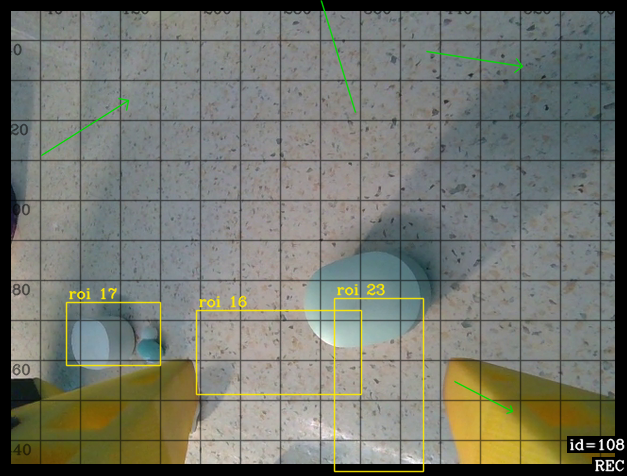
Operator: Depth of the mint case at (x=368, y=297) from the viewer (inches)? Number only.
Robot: 6.4
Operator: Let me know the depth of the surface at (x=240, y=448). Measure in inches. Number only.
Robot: 9.4
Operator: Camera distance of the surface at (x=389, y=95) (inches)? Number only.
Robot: 7.3
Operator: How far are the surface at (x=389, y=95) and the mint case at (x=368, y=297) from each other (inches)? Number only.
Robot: 4.0
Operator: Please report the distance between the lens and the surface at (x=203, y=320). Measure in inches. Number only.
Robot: 10.1
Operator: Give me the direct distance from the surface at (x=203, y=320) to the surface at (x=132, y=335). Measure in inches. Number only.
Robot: 3.3
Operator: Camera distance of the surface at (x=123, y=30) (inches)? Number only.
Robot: 12.4
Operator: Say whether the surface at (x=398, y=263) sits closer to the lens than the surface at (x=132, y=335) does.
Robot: yep
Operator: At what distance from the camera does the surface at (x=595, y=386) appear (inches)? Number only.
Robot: 5.5
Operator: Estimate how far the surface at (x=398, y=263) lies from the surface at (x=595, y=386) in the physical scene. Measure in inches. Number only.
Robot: 3.4
